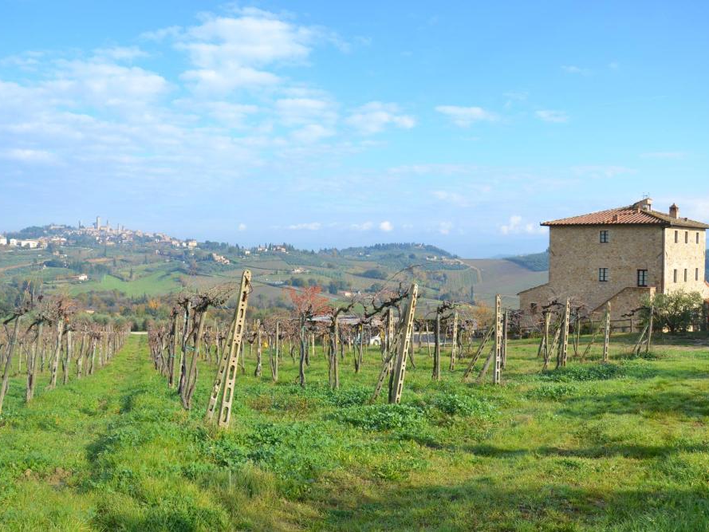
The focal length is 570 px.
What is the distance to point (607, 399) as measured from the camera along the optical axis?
558 inches

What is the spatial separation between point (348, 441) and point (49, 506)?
484 centimetres

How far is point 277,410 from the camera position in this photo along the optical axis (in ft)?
50.0

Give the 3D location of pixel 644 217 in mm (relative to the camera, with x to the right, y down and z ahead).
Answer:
(23189, -3884, 45190)

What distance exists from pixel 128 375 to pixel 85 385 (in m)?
9.49

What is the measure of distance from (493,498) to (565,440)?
399cm

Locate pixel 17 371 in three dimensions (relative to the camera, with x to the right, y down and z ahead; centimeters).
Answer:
(-2239, 700, 3828)

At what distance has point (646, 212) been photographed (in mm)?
47291

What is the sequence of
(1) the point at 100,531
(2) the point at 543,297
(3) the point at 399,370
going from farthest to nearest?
(2) the point at 543,297, (3) the point at 399,370, (1) the point at 100,531

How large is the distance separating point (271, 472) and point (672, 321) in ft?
115

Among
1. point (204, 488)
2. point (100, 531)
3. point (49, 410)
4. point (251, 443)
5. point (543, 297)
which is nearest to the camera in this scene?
point (100, 531)

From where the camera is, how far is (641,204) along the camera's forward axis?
49652mm

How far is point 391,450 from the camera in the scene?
32.9 ft

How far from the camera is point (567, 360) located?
26.1 meters

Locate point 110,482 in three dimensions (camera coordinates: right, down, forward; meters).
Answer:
(-3.48, 3.09, 8.21)

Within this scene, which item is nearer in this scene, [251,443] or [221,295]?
[251,443]

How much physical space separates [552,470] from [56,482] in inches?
303

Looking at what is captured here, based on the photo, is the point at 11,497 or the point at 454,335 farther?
the point at 454,335

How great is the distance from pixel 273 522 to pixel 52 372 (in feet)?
73.1

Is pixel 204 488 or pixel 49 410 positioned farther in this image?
pixel 49 410

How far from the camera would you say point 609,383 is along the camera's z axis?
55.3 feet

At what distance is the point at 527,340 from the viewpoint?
135 feet

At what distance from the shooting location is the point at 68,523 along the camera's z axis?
652 cm
